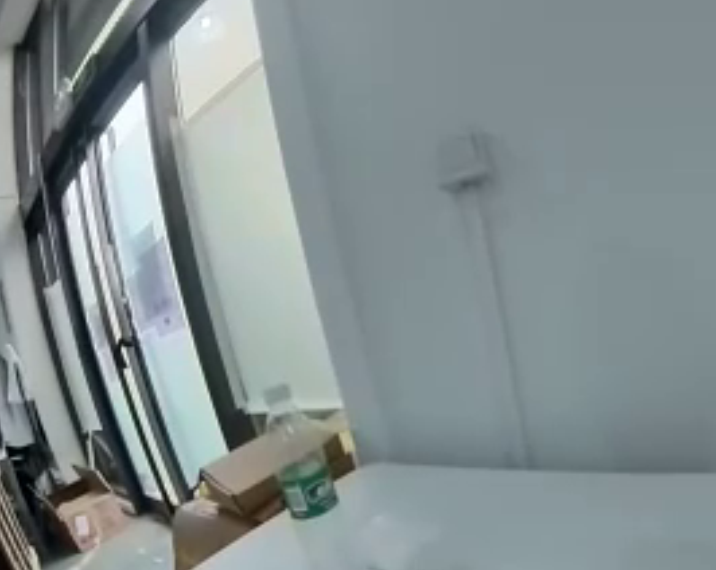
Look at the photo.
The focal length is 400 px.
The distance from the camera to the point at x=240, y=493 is 26 inches.
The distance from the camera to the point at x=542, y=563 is 12 inches.
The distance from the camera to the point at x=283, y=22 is 34 inches.
